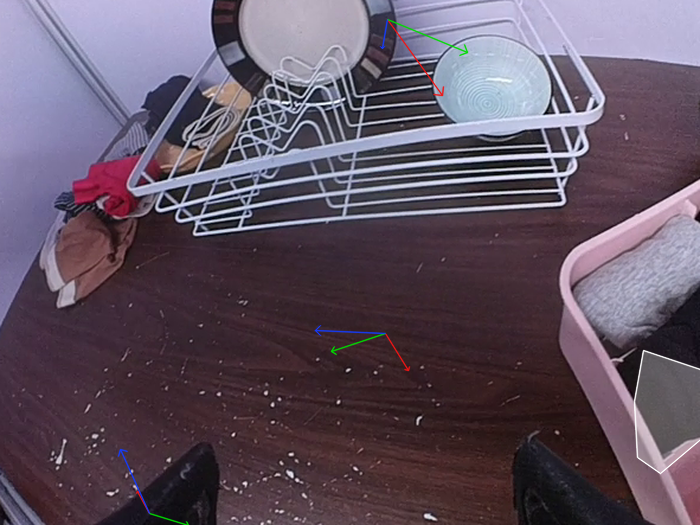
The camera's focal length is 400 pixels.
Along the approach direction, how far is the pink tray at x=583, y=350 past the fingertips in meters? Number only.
0.094
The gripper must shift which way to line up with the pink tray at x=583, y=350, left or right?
right
